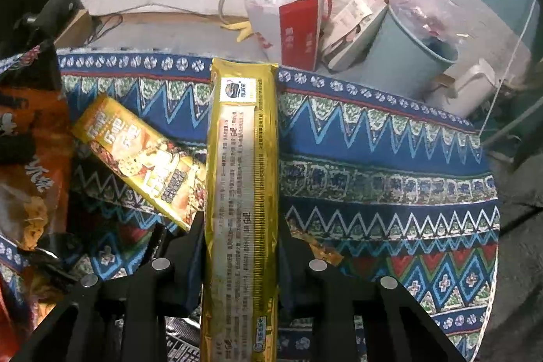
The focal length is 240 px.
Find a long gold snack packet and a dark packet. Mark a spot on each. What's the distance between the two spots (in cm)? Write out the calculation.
Long gold snack packet: at (242, 181), depth ≈ 10.1 cm
Dark packet: at (180, 344), depth ≈ 11.1 cm
Gap in the image plane ≈ 11.0 cm
Depth gap = 11.1 - 10.1 = 1.0 cm
Straight-line distance = √(gap in the image plane² + depth gap²) = √(11.0² + 1.0²) = 11.0 cm
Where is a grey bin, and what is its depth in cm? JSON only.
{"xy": [417, 44], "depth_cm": 38.4}
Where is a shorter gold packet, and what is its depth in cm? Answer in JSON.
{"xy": [141, 153], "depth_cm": 14.8}
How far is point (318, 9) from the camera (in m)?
0.46
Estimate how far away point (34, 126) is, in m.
0.12
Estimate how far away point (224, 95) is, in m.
0.12
